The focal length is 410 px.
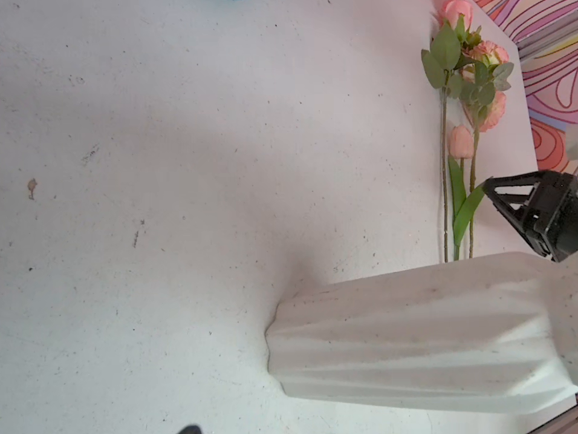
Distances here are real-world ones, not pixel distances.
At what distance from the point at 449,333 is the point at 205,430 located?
177mm

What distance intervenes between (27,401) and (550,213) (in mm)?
415

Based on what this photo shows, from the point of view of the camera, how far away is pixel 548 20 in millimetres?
763

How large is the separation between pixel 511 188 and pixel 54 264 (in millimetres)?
457

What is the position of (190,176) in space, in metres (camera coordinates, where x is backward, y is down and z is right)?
(-0.318, -0.027, -0.065)

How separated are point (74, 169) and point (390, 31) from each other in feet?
1.32

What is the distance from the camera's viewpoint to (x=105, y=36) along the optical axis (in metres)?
0.31

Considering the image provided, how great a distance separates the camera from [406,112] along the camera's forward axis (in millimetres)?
496

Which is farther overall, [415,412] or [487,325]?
[415,412]

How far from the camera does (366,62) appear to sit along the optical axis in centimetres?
46.7

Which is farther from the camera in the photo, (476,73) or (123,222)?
(476,73)

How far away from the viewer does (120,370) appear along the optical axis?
0.27 m

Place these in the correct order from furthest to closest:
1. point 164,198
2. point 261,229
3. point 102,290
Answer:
1. point 261,229
2. point 164,198
3. point 102,290

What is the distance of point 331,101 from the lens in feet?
1.38

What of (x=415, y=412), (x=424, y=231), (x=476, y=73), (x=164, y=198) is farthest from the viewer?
(x=476, y=73)

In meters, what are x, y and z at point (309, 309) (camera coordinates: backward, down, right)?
(-0.291, 0.060, 0.017)

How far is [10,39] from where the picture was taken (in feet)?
0.91

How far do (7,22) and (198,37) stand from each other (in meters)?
0.11

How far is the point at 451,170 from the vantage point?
0.53 meters

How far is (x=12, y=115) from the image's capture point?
269mm

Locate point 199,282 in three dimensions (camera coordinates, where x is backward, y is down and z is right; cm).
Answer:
(-30.3, 4.2, -5.6)

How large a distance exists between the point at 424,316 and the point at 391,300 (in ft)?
0.09

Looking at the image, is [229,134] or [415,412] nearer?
[229,134]
